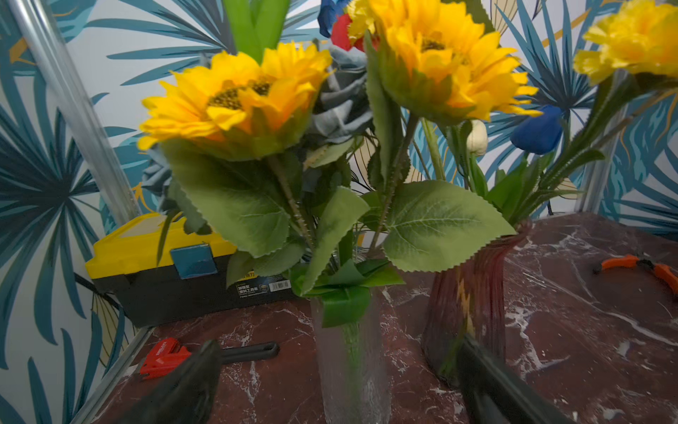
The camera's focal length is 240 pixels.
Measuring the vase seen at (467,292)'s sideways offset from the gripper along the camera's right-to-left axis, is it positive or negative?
negative

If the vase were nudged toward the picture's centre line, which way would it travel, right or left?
left

